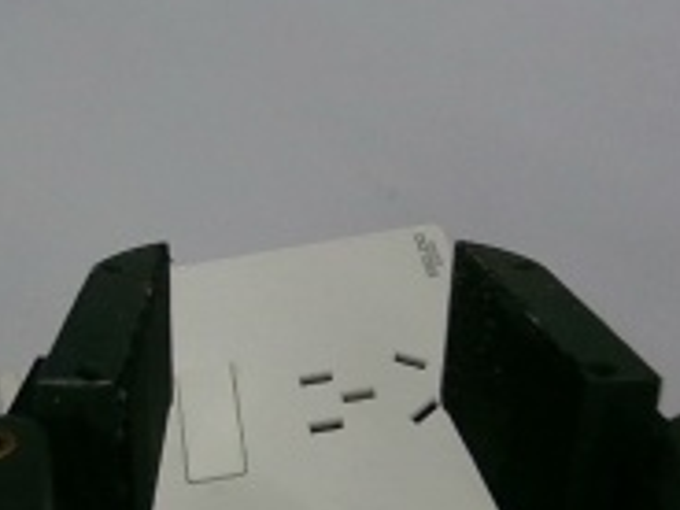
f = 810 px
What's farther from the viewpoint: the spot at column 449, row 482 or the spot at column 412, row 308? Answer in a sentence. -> The spot at column 412, row 308 is the farther one.
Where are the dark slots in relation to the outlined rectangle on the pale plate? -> The dark slots are to the right of the outlined rectangle.
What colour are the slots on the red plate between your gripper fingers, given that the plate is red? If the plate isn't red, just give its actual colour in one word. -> White
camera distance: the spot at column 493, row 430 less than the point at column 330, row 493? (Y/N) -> Y.
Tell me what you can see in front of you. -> A pale plate that looks like a power socket, with five dark slots and an outlined rectangle on its face, sits against a plain light grey background. Small printed markings are near its top right corner. My two black gripper fingers frame it on the left and right.
